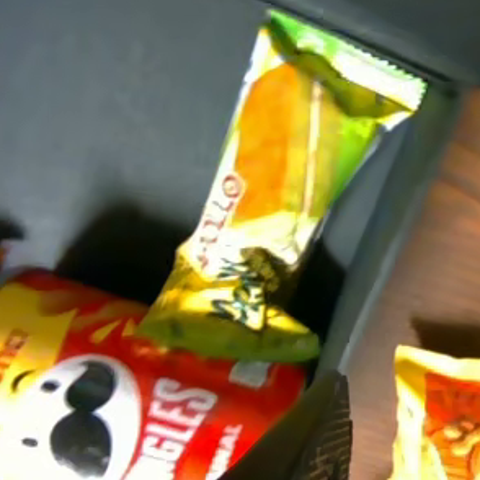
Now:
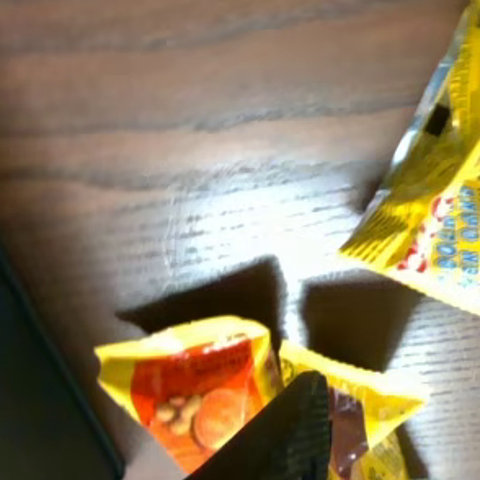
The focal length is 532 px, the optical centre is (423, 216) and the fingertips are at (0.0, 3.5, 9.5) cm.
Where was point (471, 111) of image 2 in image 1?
out of view
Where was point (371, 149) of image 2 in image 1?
out of view
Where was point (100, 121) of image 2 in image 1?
out of view
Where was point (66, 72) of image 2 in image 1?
out of view
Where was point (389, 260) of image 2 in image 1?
out of view
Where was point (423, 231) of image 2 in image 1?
out of view
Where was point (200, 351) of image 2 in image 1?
out of view
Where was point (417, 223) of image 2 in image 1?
out of view
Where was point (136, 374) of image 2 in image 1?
[429, 384]
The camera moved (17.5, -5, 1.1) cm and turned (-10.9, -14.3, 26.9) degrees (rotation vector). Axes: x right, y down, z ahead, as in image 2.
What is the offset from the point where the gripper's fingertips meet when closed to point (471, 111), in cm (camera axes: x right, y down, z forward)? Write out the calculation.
Same point in image 1: out of view, so can't triangulate
Estimated depth ~ 13.8 cm
Right of the camera = (x - centre x) * depth / focal length = (471 - 423) * 13.8 / 532 = 1.2 cm
Down from the camera = (y - centre y) * depth / focal length = (111 - 216) * 13.8 / 532 = -2.7 cm
Offset = (right, down, depth) - fingertips = (1.2, -2.7, 13.8) - (0.0, 3.5, 9.5) = (1.2, -6.2, 4.3) cm
Is that point where the fingertips would close? no
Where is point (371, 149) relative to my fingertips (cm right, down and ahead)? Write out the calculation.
Same point in image 1: out of view, so can't triangulate
Estimated depth ~ 17.1 cm
Right of the camera = (x - centre x) * depth / focal length = (371 - 423) * 17.1 / 532 = -1.7 cm
Down from the camera = (y - centre y) * depth / focal length = (149 - 216) * 17.1 / 532 = -2.2 cm
Offset = (right, down, depth) - fingertips = (-1.7, -2.2, 17.1) - (0.0, 3.5, 9.5) = (-1.7, -5.7, 7.6) cm
Is that point where the fingertips would close? no
